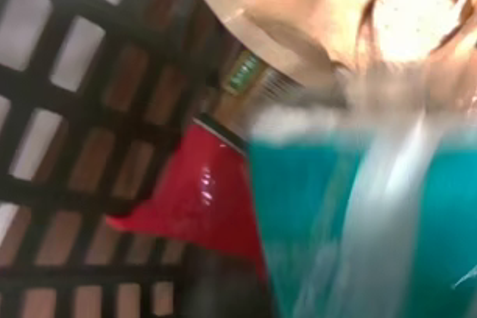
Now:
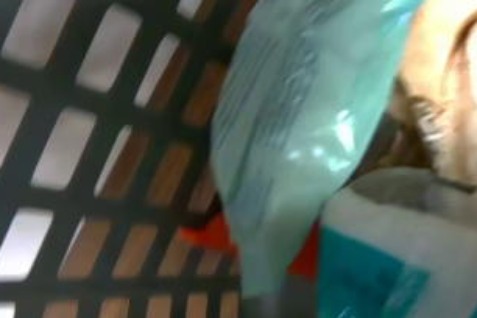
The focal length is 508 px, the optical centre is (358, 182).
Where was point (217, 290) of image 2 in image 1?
[149, 280]
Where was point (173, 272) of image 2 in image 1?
[102, 260]
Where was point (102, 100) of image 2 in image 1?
[15, 80]
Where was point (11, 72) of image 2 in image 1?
out of view
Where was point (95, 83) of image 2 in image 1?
[8, 62]
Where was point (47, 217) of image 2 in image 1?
out of view
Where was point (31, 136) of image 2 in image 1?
out of view
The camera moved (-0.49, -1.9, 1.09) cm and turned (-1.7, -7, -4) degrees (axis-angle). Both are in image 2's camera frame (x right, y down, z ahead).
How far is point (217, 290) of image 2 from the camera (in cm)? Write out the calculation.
Match in image 1: (149, 280)
Lens distortion: small
With the camera's turn undone = (149, 280) rotated by (1.7, 7, 4) degrees = (214, 249)
Parallax in y = 249 − 290 = -41 px
Pixels from centre = 249 − 182 = 67 px
Depth = (focal length × move down − pixels from centre × move ahead) / parallax = (508 × (-1.9) − 67 × 1.09) / (-41) = (-965.2 − 73.03) / (-41) = -1038.23 / (-41) = 25.3 cm
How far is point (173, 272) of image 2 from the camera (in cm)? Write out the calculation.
Match in image 1: (102, 260)
Lens distortion: small
With the camera's turn undone = (102, 260) rotated by (1.7, 7, 4) degrees = (172, 226)
Parallax in y = 226 − 272 = -46 px
Pixels from centre = 226 − 182 = 44 px
Depth = (focal length × move down − pixels from centre × move ahead) / parallax = (508 × (-1.9) − 44 × 1.09) / (-46) = (-965.2 − 47.96) / (-46) = -1013.16 / (-46) = 22.0 cm
